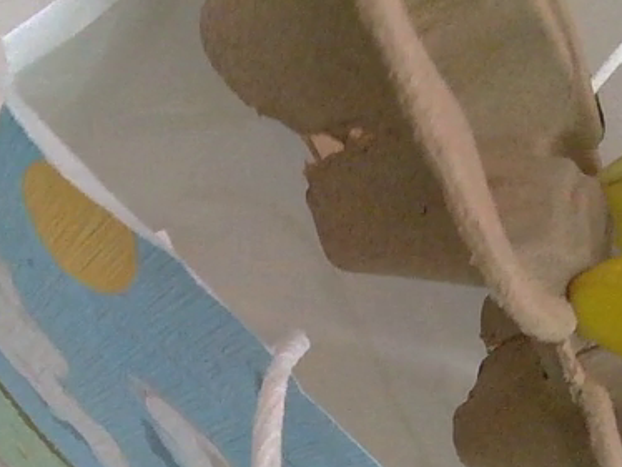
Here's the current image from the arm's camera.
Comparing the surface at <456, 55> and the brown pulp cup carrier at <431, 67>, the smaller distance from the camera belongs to the brown pulp cup carrier at <431, 67>.
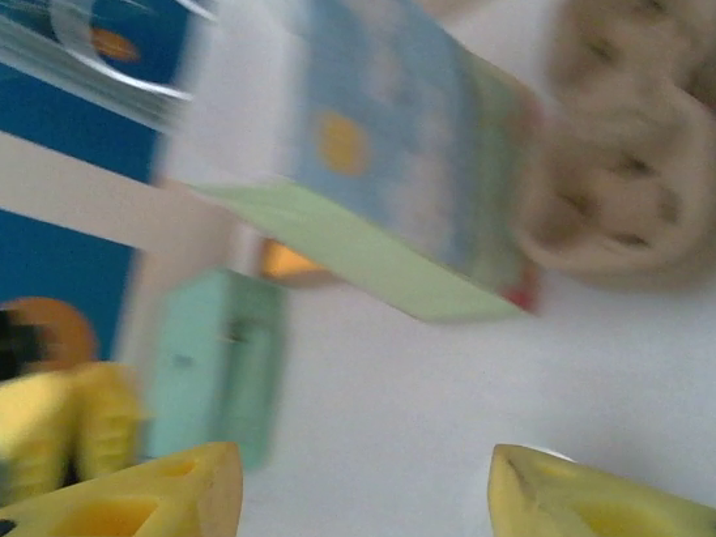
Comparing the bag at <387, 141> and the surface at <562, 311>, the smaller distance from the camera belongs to the bag at <387, 141>.
